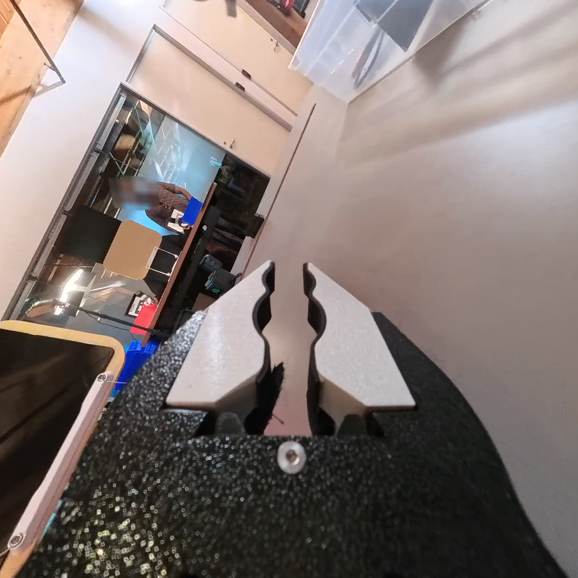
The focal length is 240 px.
- deeper object, the spot at column 194, row 179 vs the spot at column 393, row 244: spot at column 194, row 179
- the spot at column 79, row 124 range from camera (metres): 3.068
- camera-to-spot at column 115, row 346 distance (metres): 0.447
- the spot at column 274, row 384 distance to camera (metres): 0.247
- the spot at column 178, row 89 observed depth (metres): 3.510
- the spot at column 279, row 287 camera range (metres): 0.339
- range the spot at column 393, row 244 to the spot at column 279, row 287 (metres): 0.188
